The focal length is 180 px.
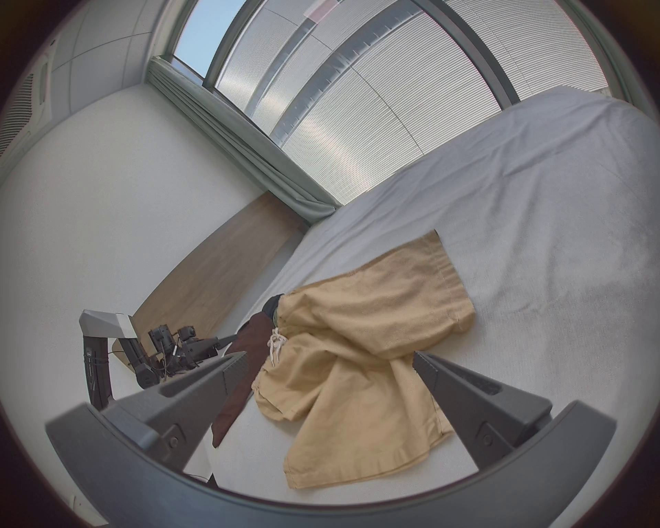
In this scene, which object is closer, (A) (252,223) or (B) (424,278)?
(B) (424,278)

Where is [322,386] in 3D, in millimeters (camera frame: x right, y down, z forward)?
(-9, 182, 234)

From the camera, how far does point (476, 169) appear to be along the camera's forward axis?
35.3 centimetres

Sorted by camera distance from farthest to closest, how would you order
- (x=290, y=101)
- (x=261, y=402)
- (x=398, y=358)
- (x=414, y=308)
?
(x=290, y=101) → (x=261, y=402) → (x=414, y=308) → (x=398, y=358)

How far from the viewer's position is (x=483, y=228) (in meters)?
0.24

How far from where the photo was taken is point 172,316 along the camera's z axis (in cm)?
69.9

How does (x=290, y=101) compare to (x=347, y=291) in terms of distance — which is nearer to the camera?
(x=347, y=291)

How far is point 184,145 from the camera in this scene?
969 millimetres

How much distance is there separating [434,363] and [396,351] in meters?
0.14

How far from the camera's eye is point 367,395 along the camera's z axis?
19.4cm

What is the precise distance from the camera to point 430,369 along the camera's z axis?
68mm

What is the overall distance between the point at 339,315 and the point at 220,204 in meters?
1.20

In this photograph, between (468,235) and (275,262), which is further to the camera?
(275,262)

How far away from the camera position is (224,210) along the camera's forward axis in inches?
42.68

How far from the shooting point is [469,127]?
0.69 m

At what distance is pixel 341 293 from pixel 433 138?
109.0 centimetres

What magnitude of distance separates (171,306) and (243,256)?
0.51 metres

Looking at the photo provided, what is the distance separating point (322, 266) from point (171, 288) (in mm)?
819

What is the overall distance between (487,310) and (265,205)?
1401 millimetres

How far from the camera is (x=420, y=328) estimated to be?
18.5cm

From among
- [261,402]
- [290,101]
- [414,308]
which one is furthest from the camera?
[290,101]

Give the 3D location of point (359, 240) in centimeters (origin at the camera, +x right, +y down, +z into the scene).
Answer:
(10.2, -8.1, 59.1)

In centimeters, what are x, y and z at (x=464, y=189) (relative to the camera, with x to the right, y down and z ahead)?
(32.4, -17.7, 34.4)
